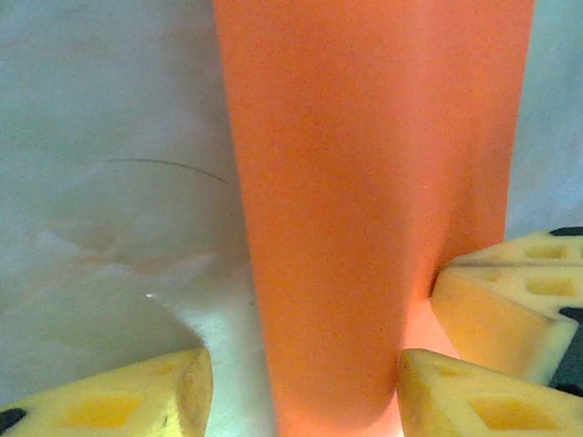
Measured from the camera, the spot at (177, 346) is 9.0cm away.
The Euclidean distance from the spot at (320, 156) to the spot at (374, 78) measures 2.0cm.
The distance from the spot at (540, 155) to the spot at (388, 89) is 6.8cm.
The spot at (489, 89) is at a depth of 10.7cm.
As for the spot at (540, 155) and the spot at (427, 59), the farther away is the spot at (540, 155).
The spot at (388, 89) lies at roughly 9.1cm from the camera.
